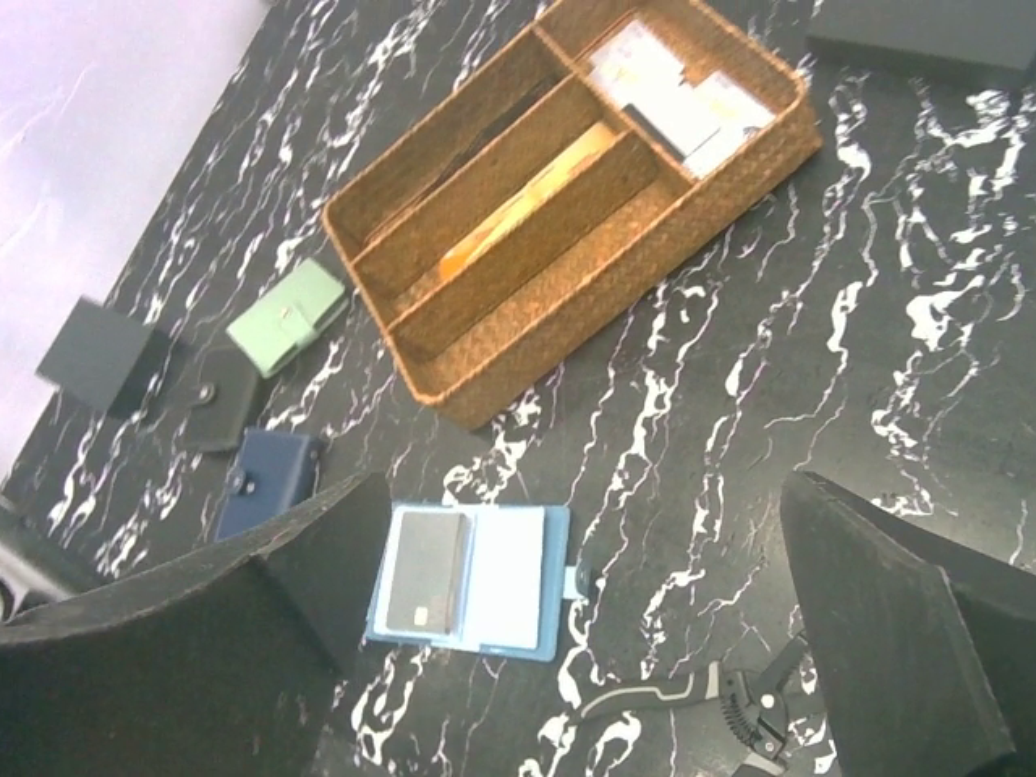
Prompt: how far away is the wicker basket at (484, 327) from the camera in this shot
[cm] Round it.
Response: ~58 cm

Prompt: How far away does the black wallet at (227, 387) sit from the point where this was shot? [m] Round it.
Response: ~0.66 m

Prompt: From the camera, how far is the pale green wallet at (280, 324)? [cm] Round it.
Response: ~64 cm

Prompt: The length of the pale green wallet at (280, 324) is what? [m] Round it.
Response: ~0.11 m

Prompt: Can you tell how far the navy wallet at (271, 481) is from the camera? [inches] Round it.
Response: ~23 in

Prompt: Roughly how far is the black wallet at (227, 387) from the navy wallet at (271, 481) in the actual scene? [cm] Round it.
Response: ~13 cm

